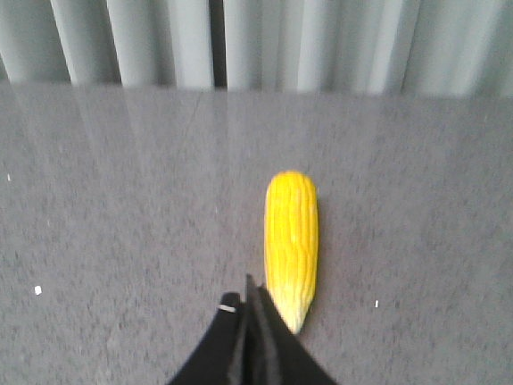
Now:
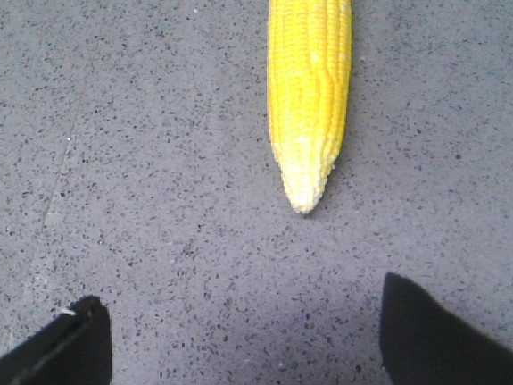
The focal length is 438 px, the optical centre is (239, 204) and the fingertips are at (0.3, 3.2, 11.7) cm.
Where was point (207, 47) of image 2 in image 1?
[223, 233]
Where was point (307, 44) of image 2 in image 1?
[289, 230]
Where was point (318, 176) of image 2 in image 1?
[299, 312]
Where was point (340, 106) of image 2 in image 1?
[311, 268]
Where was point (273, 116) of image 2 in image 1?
[268, 274]
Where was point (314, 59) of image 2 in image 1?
[293, 240]
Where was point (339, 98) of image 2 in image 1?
[311, 263]
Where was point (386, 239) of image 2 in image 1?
[350, 359]
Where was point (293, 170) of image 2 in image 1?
[281, 307]
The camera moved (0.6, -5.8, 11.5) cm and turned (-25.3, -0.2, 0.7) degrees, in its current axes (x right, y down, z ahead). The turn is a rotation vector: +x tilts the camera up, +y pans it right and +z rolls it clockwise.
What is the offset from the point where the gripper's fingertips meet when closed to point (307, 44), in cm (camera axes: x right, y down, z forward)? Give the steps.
Match in image 1: (289, 230)
Lens distortion: small, but there's too little parallax to triangulate reliably
Depth ≈ 24.5 cm
Right of the camera = (x - centre x) × depth / focal length = (307 - 239) × 24.5 / 438 = 3.8 cm
Down from the camera = (y - centre y) × depth / focal length = (44 - 204) × 24.5 / 438 = -8.9 cm
From the fingertips = (right, down, depth) - fingertips = (3.8, -8.9, 24.5) - (0.3, 3.2, 11.7) = (3.5, -12.1, 12.8) cm
Would the fingertips close on that exact spot? no
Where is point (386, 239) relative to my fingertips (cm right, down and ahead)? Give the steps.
Match in image 1: (350, 359)
Lens distortion: small
Corrected for the turn = (350, 359) rotated by (25.3, 0.2, -0.7) degrees = (346, 158)
Shift in y = 158 - 239 = -81 px
Pixels from centre = 158 - 204 = -46 px
Depth = (focal length × move down - pixels from centre × move ahead) / shift = (438 × (-5.8) - (-46) × 11.5) / (-81) = (-2540.4 - (-529)) / (-81) = -2011.4 / (-81) = 24.8 cm
Right of the camera = (x - centre x) × depth / focal length = (386 - 239) × 24.8 / 438 = 8.3 cm
Down from the camera = (y - centre y) × depth / focal length = (239 - 204) × 24.8 / 438 = 2.0 cm
From the fingertips = (right, down, depth) - fingertips = (8.3, 2.0, 24.8) - (0.3, 3.2, 11.7) = (8.0, -1.2, 13.1) cm
Would the fingertips close on that exact spot? no
